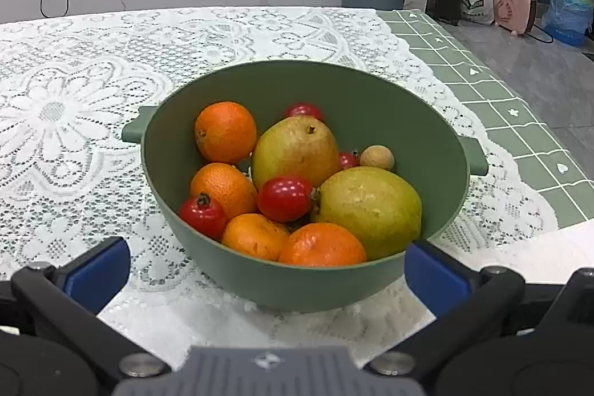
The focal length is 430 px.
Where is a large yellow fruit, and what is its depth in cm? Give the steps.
Position in the image: (302, 148)
Opposite edges: (253, 153), (338, 150)
Apparent span = √((338 - 253)² + (153 - 150)²) = 85 px
Physical span ≈ 5.7 cm
Distance = focal length × physical span / apparent span = 430 × 5.7 / 85 = 28.8 cm
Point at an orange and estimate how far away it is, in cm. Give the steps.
Position in the image: (225, 128)
Opposite edges: (194, 132), (257, 132)
Apparent span = 257 - 194 = 63 px
Physical span ≈ 4.3 cm
Distance = focal length × physical span / apparent span = 430 × 4.3 / 63 = 29.3 cm
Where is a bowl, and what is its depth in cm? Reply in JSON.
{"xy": [365, 109], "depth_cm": 32.3}
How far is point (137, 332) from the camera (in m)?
0.225
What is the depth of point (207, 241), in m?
0.185
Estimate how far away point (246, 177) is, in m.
0.301
